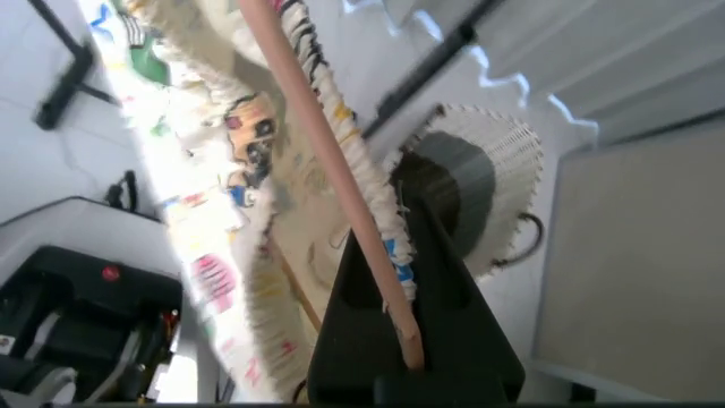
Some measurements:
Find the real distance, not the image one, between the point at (x=523, y=113) and the point at (x=59, y=34). I need it in mm.

1428 mm

Find the real distance, not the image one, between the point at (x=45, y=150) and the point at (x=474, y=176). I need it in mm.

1118 mm

Find the real distance, not the image one, between the point at (x=96, y=82) and the point at (x=663, y=154). I need it in mm.

1642 mm

Compared to the point at (x=45, y=150), how much farther from the lens is the point at (x=663, y=154) in mm?

191 mm

Would you say the point at (x=599, y=194) lies more than 600 mm from where the camera is?

yes

